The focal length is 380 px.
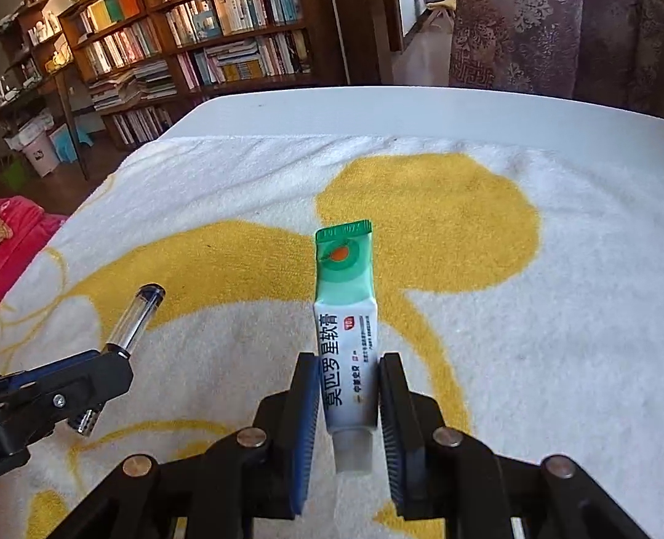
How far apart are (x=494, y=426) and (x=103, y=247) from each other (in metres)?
0.320

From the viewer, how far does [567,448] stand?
0.413 feet

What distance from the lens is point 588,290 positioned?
17.6 cm

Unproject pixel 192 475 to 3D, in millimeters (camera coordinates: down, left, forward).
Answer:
(45, 31, 70)

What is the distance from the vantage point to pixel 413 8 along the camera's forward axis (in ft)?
8.770

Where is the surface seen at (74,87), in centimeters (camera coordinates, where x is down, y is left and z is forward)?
(-122.9, 175.9, 190.3)

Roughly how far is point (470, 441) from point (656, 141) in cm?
39.9

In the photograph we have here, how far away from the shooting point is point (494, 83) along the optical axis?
0.588 m

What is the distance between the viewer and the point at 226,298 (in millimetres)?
222

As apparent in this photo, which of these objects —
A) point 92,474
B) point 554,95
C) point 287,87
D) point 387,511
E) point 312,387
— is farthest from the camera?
point 287,87

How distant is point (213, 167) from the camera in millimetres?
343

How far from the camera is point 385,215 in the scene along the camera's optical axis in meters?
0.248

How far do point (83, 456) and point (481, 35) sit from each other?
801mm

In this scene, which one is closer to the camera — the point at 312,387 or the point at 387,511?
the point at 312,387

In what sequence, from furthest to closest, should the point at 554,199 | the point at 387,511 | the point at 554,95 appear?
the point at 554,95 → the point at 554,199 → the point at 387,511

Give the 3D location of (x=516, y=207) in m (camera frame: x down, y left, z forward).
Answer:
(-0.042, -0.124, 0.232)

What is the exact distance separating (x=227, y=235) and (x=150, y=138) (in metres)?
2.224

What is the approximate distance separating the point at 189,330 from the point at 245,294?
0.133 feet

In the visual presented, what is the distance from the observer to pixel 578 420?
0.132 m

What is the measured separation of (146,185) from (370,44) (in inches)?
56.92

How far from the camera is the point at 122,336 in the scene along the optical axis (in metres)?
0.152

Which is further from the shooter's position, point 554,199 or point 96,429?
point 554,199

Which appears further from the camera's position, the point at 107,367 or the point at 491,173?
the point at 491,173
